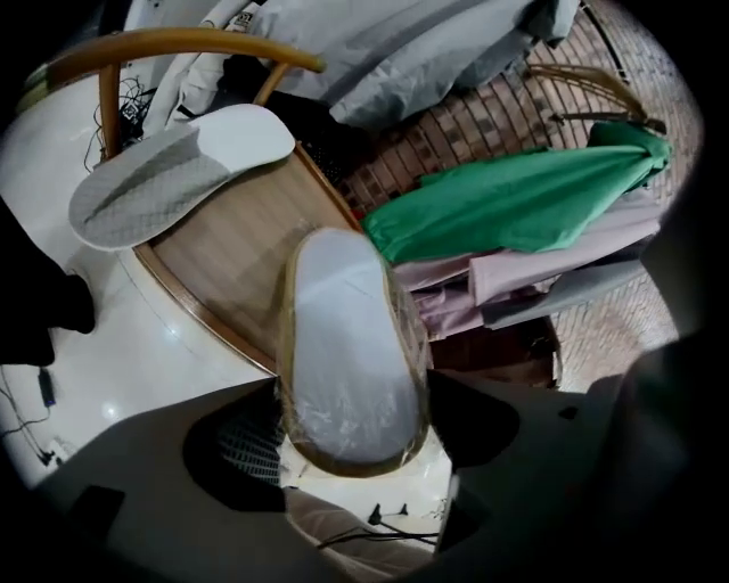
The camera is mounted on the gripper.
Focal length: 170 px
Estimate depth: the spot at pixel [473, 177]. [centimetres] Use a full sentence.

From the viewpoint of this photo, the spot at pixel [473, 177] is 20.2 centimeters away.

Depth reading at the spot at pixel [312, 223] (centimetres)? Use a full sentence.

The z-distance from the camera to the spot at pixel [312, 223] is 26.5 centimeters.

camera to the spot at pixel [426, 239] distance pls
[centimetres] Use a full sentence.

The spot at pixel [426, 239] sits 30.0 centimeters from the camera.

Please tell me the depth of the spot at pixel [417, 204] as seen from the camera. [centimetres] Use a full sentence.

The spot at pixel [417, 204] has a depth from the camera of 26.2 centimeters.

Estimate the distance that separates the spot at pixel [458, 296] and the spot at pixel [473, 177]. [centimetres] Use a full sentence.

A string stretched from the spot at pixel [458, 296] to the spot at pixel [473, 177] would measure 34.2 centimeters.

In this picture, how far from the camera is the spot at pixel [458, 296] (centimetres)? Use a full sentence.

The distance between the lens and the spot at pixel [458, 296] is 46.0 centimeters.

